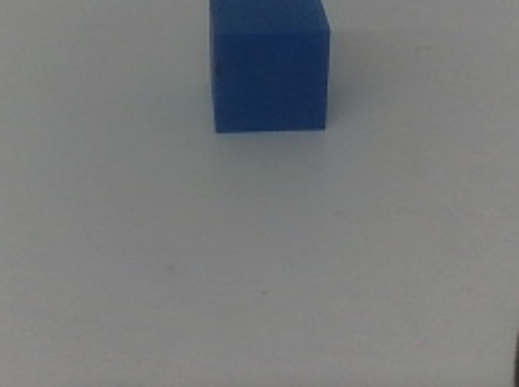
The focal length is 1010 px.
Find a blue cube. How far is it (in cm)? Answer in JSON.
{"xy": [268, 16], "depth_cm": 43.8}
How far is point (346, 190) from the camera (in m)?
0.419
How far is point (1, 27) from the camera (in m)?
0.568
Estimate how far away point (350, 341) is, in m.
0.342
